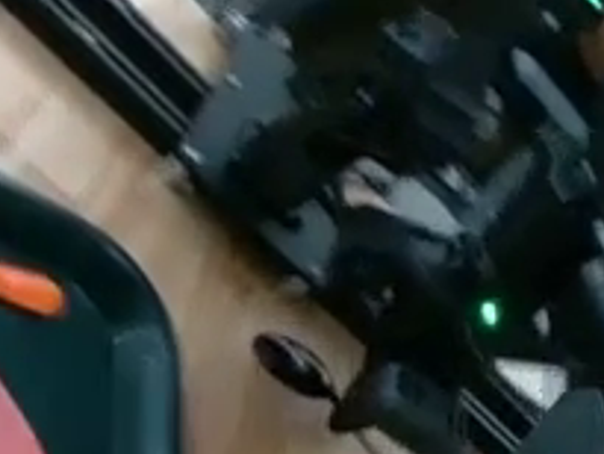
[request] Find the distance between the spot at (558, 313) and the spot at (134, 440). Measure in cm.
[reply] 21.5 cm
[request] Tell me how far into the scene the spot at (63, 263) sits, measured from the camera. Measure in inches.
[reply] 19.6 in
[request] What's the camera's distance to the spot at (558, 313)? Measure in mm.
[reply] 482 mm
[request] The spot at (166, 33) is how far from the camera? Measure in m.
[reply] 0.690 m
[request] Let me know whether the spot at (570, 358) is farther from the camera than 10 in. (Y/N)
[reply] Y
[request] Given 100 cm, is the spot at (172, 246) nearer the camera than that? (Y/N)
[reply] Y
